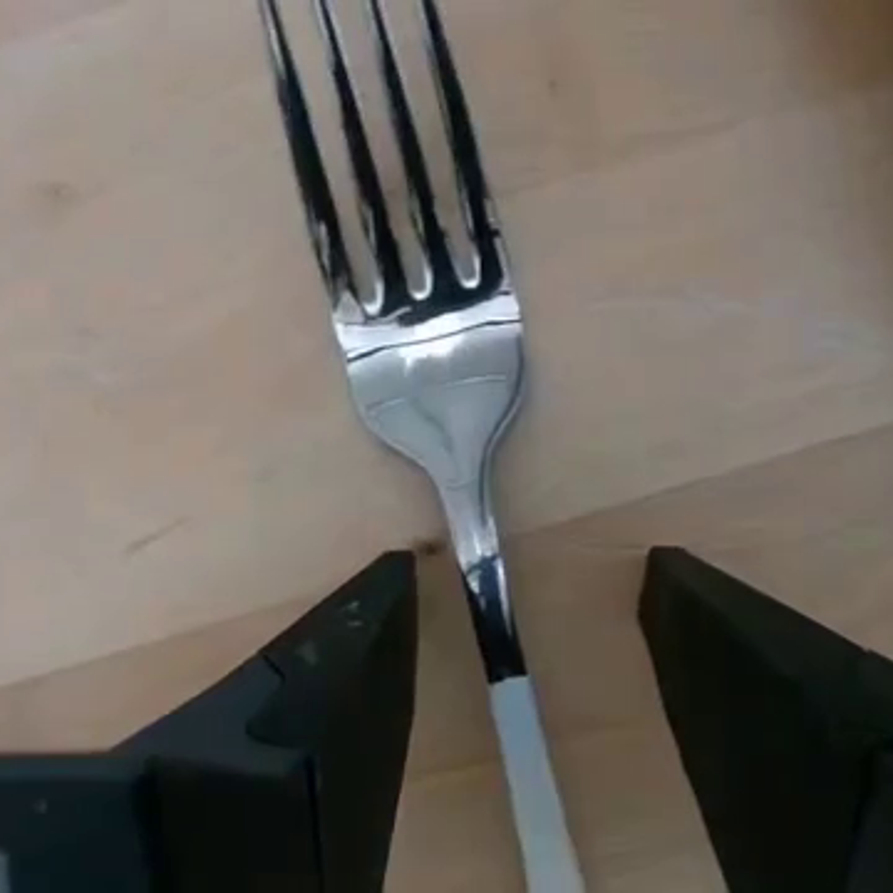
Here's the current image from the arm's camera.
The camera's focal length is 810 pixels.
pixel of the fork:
[425, 296]
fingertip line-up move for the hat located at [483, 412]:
not in the image
